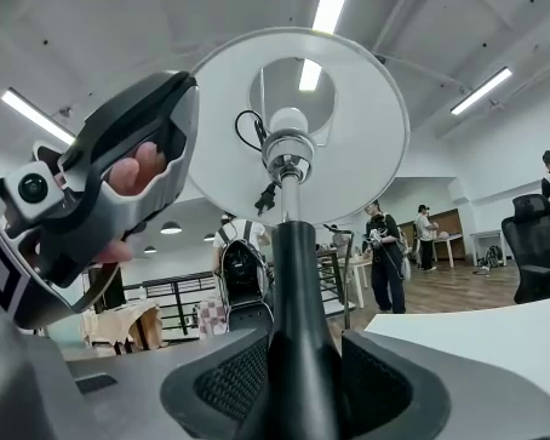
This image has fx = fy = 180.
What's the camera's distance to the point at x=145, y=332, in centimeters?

225.7 cm

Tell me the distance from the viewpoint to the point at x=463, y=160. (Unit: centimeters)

274.7 cm

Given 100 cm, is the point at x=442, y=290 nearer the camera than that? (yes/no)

no

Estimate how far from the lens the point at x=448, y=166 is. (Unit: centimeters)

297.2 cm

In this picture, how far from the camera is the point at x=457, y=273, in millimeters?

2489 mm

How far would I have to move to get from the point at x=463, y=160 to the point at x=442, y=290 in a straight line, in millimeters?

2977 mm

